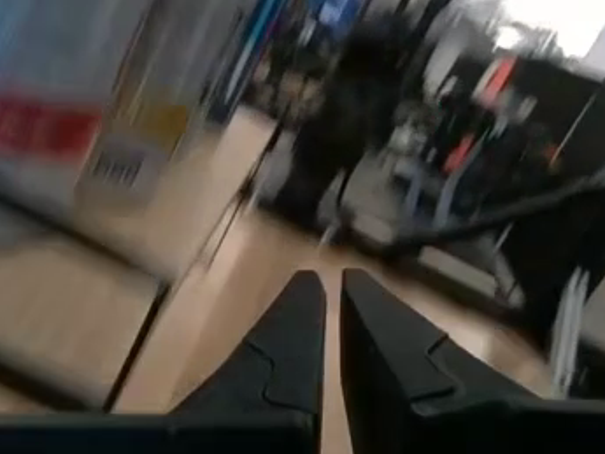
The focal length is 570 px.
At what distance from the camera does the point at <4, 290> appear?
[A] 15.1cm
[B] 10.3cm
=> [A]
How far away does the point at <330, 169> sit from the point where this was shot?
[A] 74.9cm
[B] 26.9cm
[C] 37.9cm
[D] 53.3cm
=> [A]
In this photo, does the point at <358, 120> lie less than 80cm from the point the shot was taken from?
[A] Yes
[B] No
=> [A]
Camera-wise, the point at <46, 58> or the point at <106, 106>, which is closer?
[A] the point at <106, 106>
[B] the point at <46, 58>
=> [B]
Please report the distance between the lens and the point at <374, 339>.
[A] 4.1cm
[B] 7.6cm
[C] 2.2cm
=> [B]
From this vantage point, how far off is the point at <421, 281>?
[A] 150.7cm
[B] 79.8cm
=> [B]
The point at <374, 339> to the point at <4, 290>, how far?
[A] 7.5cm
[B] 11.7cm
=> [B]
